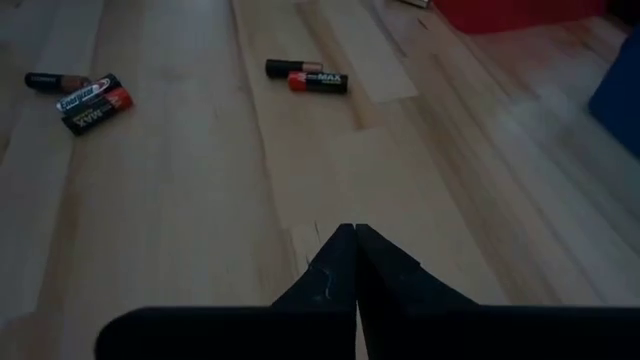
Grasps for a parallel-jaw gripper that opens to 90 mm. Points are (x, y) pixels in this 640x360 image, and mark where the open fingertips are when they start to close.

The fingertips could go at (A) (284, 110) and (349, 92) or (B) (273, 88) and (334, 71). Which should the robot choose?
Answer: B

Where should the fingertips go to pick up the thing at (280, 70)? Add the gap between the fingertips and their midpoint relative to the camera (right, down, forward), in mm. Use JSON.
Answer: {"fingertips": [[275, 102], [332, 61]], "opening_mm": 71, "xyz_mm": [-15, -85, 273]}

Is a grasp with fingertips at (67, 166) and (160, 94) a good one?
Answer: No

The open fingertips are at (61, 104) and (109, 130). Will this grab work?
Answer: Yes

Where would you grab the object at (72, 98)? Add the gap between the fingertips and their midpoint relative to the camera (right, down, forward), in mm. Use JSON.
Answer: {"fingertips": [[60, 137], [131, 82]], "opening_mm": 70, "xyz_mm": [-179, -58, 255]}

